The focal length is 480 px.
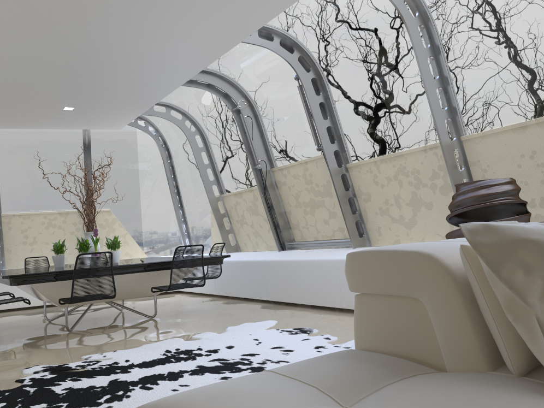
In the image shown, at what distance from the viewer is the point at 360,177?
5695 millimetres

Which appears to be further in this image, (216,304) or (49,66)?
(216,304)

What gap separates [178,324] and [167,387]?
2.58 metres

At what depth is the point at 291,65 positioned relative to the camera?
18.1ft

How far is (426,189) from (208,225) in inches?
198

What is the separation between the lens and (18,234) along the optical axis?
878 centimetres

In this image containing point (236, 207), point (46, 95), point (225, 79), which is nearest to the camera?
point (46, 95)

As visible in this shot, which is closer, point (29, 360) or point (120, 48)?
point (29, 360)

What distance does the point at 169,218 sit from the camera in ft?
32.2

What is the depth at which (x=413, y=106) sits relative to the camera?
4.92 m

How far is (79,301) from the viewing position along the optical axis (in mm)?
4660

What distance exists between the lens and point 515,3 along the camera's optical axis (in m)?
3.90

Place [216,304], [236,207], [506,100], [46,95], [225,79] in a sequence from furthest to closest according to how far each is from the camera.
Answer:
1. [236,207]
2. [216,304]
3. [225,79]
4. [46,95]
5. [506,100]

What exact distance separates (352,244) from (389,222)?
0.54m

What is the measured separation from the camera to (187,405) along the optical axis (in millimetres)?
1305

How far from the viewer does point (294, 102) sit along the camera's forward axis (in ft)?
20.6

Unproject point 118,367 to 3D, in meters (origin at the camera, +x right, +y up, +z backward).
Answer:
(-1.19, -1.27, -3.75)

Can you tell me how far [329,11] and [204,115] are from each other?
135 inches

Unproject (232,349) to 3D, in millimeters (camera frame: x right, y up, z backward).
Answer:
(-328, -1227, -4073)

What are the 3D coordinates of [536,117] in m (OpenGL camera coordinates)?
(2.20, 0.72, -4.03)

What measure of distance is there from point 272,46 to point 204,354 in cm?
335

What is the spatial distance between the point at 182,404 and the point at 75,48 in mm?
4294

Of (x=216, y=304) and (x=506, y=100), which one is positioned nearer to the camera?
(x=506, y=100)
